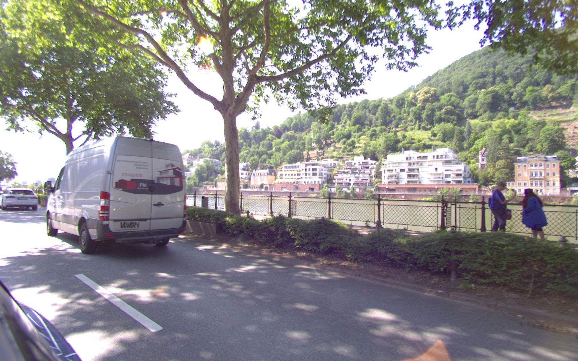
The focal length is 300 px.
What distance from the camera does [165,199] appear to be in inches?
244

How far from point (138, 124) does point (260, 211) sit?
1602 cm

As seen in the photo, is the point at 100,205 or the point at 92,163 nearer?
the point at 100,205

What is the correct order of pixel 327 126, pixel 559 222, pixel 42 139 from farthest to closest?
pixel 42 139 > pixel 327 126 > pixel 559 222

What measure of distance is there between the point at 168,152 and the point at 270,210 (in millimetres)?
10324

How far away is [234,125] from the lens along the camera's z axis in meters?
12.2

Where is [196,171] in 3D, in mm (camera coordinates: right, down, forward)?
(-2019, -187, 6851)

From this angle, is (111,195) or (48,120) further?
(48,120)

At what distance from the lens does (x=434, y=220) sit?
10.4 meters

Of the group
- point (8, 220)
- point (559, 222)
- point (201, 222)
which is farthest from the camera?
point (8, 220)

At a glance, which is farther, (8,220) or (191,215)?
(8,220)

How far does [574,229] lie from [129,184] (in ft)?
38.2

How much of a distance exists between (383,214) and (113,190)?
9.25 m

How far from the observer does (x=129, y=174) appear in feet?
18.8

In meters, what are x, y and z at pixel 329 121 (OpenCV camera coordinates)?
(2.83, -3.57, 18.98)

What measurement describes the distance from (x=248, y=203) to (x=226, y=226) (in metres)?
8.38

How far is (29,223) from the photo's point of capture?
42.5 feet

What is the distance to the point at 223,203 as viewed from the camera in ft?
40.9

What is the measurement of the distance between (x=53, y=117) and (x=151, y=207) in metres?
31.4

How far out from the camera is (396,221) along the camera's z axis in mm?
11300

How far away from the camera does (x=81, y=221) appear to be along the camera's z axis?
266 inches

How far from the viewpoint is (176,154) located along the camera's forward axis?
21.2 ft

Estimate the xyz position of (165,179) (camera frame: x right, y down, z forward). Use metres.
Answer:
(-2.46, 0.00, 6.22)
